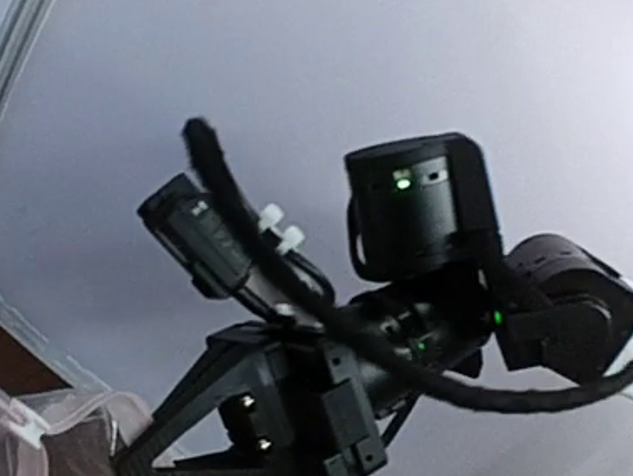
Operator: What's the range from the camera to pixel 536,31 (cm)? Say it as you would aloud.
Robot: Forty-eight centimetres
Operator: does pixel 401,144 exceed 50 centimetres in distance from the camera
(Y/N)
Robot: N
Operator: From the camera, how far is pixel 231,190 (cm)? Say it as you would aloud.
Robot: Twenty-three centimetres
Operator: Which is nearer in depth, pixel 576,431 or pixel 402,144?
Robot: Pixel 402,144
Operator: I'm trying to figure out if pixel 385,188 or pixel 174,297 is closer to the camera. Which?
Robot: Pixel 385,188
